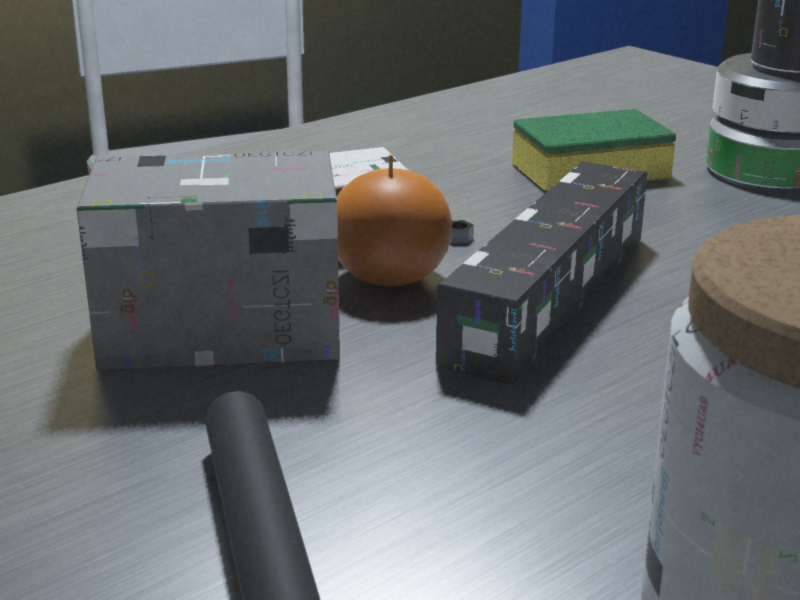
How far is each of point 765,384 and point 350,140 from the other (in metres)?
0.616

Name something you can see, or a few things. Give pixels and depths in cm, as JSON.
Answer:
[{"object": "box", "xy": [211, 259], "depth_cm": 53.9}]

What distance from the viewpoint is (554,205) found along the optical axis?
2.079 feet

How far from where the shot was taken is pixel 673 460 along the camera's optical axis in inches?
12.23

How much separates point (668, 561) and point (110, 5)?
1970 mm

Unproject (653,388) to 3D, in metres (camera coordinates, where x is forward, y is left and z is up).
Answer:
(0.545, -0.115, -0.040)

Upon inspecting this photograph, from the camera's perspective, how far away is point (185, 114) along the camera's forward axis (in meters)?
2.877

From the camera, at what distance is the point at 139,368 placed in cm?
55.9

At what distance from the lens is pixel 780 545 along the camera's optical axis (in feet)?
0.941

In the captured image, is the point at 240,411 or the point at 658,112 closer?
the point at 240,411

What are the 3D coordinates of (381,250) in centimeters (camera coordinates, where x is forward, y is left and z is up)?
(60.9, 0.9, 2.5)

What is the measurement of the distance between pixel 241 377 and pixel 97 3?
1.704m

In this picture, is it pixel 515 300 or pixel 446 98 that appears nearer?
pixel 515 300

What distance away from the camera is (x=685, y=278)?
0.654 meters

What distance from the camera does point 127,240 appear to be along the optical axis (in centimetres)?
53.1

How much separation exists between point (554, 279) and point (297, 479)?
0.167 meters

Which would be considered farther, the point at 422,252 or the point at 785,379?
the point at 422,252

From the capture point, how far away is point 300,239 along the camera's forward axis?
0.539m
